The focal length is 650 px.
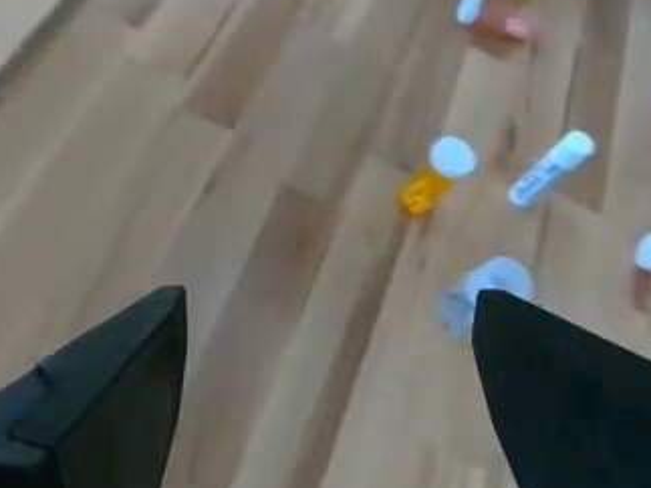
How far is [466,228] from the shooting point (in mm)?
450

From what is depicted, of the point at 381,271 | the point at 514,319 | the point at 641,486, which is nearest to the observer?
the point at 641,486

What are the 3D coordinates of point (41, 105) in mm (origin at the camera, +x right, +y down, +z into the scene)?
(-180, -87, 397)

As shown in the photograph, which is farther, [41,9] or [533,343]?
[41,9]

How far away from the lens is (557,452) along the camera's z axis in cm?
8.4

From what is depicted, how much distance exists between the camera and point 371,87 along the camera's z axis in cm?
48.0

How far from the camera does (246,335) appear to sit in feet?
1.231

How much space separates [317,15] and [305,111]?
9.4 cm

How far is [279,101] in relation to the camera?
17.74 inches

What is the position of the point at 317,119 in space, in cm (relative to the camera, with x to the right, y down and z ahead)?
(-0.6, -8.7, 45.4)

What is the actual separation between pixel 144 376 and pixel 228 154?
0.353 meters

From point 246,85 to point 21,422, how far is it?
1.341 feet

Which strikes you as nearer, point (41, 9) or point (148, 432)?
point (148, 432)

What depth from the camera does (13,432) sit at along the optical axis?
60mm

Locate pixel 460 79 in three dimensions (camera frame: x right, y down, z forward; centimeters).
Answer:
(10.4, -12.8, 50.9)

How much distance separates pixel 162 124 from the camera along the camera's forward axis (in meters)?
0.417

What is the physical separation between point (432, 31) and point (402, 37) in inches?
1.18

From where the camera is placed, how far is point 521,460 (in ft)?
0.309

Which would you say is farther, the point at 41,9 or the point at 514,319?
the point at 41,9

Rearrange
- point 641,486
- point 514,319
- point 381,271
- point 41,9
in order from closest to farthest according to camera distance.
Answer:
point 641,486
point 514,319
point 41,9
point 381,271

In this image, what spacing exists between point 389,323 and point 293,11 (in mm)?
251

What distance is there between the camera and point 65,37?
0.423 meters

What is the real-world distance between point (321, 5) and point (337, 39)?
0.035 metres
